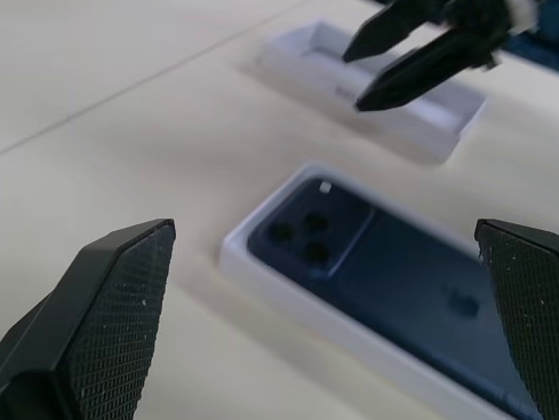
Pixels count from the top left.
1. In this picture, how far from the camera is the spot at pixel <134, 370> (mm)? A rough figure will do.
79 mm
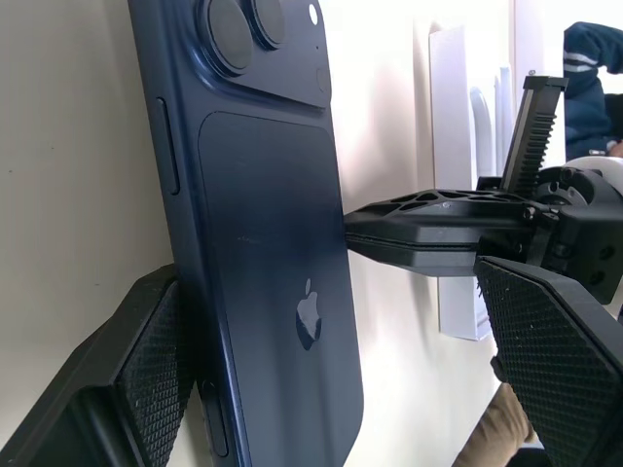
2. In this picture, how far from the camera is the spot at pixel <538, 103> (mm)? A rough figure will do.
149 mm
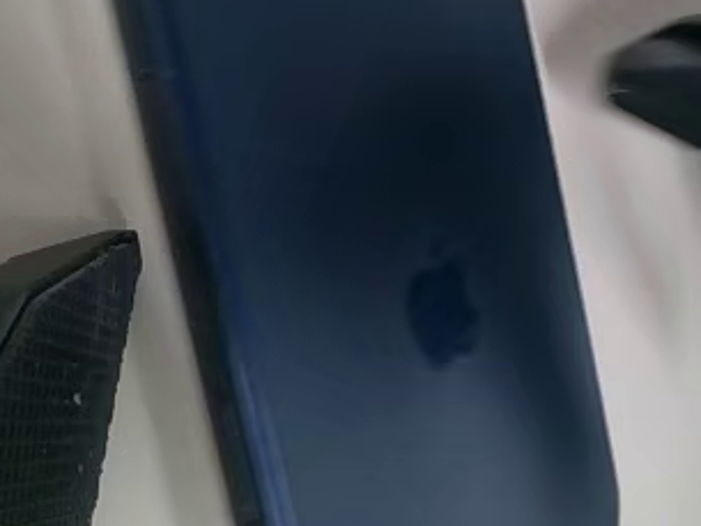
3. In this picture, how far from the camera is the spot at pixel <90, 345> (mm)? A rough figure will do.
87 mm
